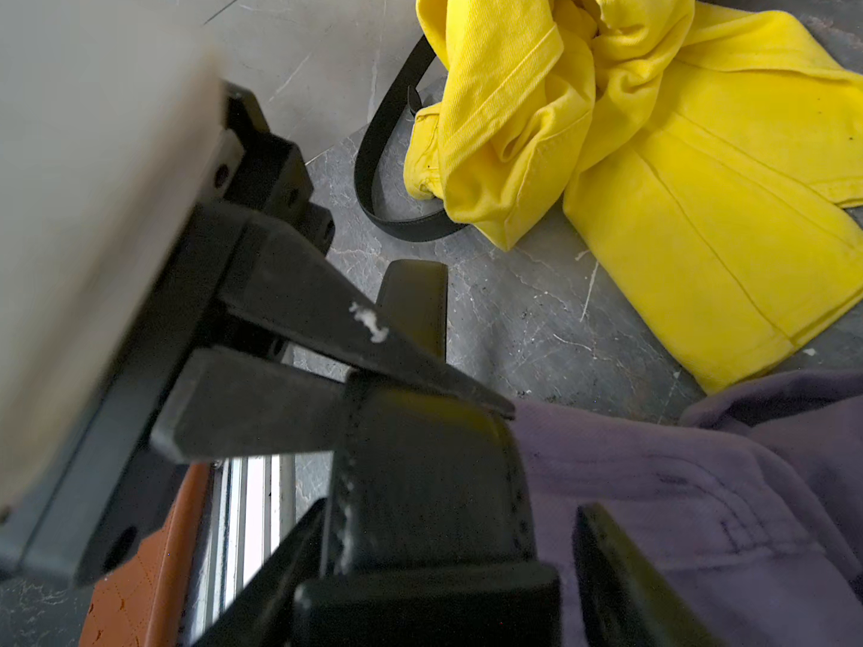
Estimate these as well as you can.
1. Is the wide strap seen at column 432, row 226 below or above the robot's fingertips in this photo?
above
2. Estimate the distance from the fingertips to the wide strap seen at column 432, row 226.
33.6 centimeters
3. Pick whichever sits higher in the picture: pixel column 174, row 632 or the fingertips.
the fingertips
